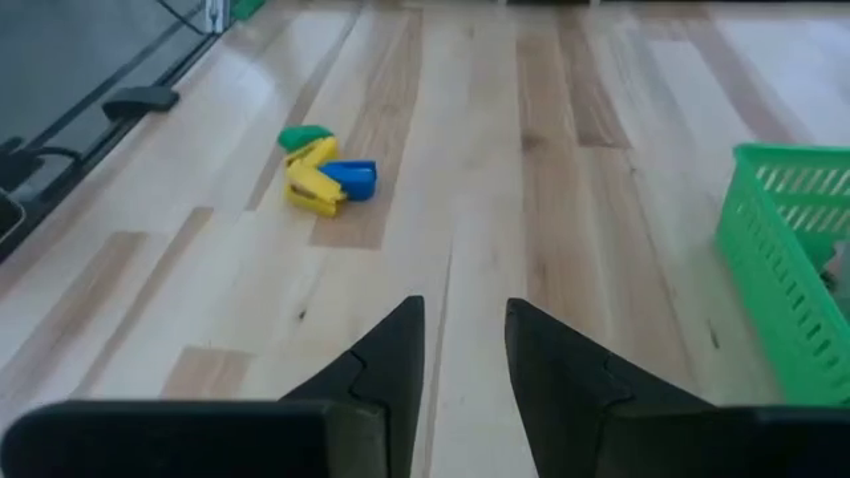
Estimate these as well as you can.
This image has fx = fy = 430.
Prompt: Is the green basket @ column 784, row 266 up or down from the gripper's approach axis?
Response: down

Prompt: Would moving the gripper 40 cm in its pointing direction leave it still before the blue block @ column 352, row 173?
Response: no

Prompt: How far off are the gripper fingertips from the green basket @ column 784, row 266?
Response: 17.0 cm

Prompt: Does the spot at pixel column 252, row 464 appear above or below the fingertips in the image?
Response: below

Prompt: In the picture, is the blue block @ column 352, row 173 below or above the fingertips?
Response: above

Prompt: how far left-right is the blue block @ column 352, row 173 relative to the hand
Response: 5.9 cm left

